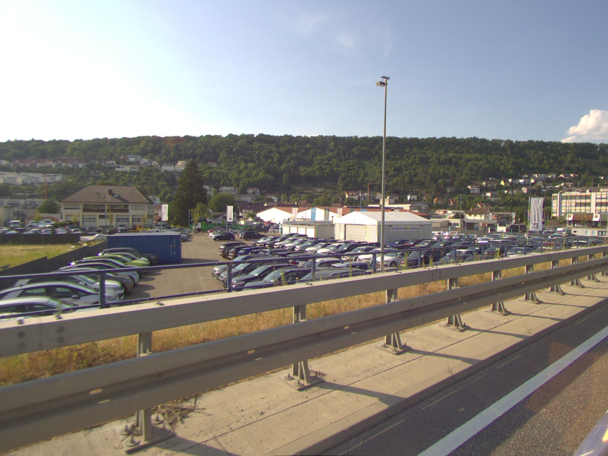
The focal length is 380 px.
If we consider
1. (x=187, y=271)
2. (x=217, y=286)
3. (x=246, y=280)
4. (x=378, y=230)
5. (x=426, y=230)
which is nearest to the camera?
(x=246, y=280)

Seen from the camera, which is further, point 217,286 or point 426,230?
point 426,230

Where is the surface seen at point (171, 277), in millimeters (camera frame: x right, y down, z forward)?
(-8880, 3231, 25767)

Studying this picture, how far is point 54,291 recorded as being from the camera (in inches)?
628

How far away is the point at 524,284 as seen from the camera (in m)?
5.78

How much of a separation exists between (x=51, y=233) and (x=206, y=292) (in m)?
47.1

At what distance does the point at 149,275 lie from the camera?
27.1m

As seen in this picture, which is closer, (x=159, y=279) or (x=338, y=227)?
(x=159, y=279)

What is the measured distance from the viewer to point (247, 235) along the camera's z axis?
71555mm

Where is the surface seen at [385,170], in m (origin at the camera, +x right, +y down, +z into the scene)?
(3.71, -2.55, 17.07)

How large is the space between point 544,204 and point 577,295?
45.1 meters

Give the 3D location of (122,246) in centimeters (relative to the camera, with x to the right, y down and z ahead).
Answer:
(-1552, 154, 3294)

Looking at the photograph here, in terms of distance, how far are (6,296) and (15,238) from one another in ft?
164

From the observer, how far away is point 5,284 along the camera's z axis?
57.2 ft

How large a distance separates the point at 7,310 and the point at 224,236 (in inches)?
2294

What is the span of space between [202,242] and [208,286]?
41.5m

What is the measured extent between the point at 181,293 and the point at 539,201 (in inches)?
1710

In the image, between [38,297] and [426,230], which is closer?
[38,297]

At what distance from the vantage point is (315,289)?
15.3m

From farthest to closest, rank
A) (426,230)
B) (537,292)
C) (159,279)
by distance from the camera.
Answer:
(426,230)
(159,279)
(537,292)

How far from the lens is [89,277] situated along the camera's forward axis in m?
20.9

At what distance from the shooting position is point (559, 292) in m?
7.26

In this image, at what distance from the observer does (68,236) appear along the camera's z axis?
56451 millimetres
